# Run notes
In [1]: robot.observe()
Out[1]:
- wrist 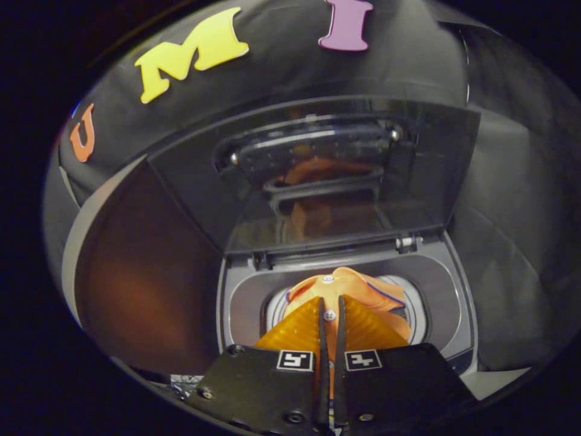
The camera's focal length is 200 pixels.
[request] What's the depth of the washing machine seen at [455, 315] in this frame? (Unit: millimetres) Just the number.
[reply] 163
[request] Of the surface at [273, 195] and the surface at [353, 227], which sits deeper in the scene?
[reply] surface at [353, 227]
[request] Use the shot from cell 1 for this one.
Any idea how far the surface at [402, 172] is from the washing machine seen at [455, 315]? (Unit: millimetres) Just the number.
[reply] 243
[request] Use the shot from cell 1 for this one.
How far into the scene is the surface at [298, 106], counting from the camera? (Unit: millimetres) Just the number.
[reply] 136
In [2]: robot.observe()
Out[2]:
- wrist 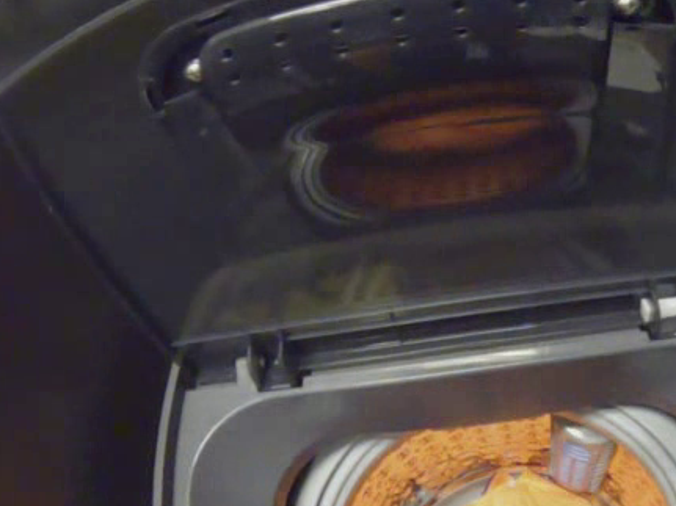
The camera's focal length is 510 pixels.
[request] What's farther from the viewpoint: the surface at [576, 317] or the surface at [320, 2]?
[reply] surface at [576, 317]
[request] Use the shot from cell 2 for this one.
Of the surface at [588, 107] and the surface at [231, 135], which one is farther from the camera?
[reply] surface at [231, 135]
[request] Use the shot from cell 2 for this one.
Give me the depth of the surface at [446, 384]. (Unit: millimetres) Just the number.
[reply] 262
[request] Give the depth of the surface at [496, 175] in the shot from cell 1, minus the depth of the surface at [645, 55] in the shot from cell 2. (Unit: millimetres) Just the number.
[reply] 153
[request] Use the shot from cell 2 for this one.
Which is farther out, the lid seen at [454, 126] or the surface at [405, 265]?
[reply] surface at [405, 265]
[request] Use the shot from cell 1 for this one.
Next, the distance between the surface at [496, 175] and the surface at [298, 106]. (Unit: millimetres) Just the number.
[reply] 599
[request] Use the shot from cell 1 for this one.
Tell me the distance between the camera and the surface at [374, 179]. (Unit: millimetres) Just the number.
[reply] 185
